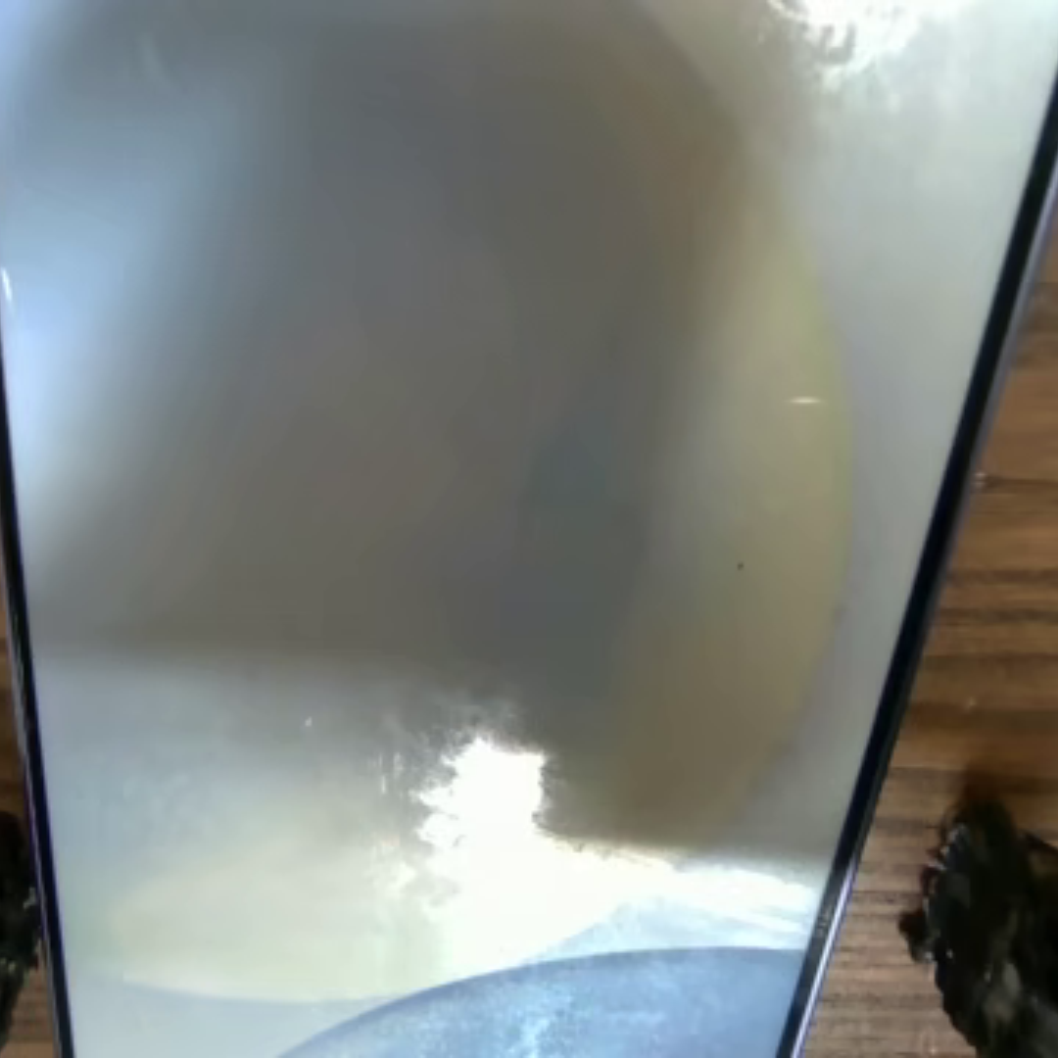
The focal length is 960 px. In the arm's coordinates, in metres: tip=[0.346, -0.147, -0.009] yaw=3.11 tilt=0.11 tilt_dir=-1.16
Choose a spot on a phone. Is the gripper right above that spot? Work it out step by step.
Phone: at (504, 292)
Spot straight below the gripper: (492, 869)
Gap right in the picture ≈ 0.001 m
Gap up in the picture ≈ 0.056 m
Picture right, in the arm's axes = (cos(yaw), sin(yaw)) = (cos(3.11), sin(3.11)) = (-1.000, 0.032)
Picture up, in the arm's axes = (-sin(yaw), cos(yaw)) = (-0.032, -1.000)
Move = gap right * picture right + gap up * picture up = 0.001 * (-1.000, 0.032) + 0.056 * (-0.032, -1.000) = (-0.003, -0.056) m
Goal = tip + move = (0.346, -0.147) + (-0.003, -0.056) = (0.343, -0.203) m
Length of the move = sqrt((-0.003)^2 + (-0.056)^2) = 0.056 m
Lined up (within 0.02 m)? 0.056 >= 0.02, so no
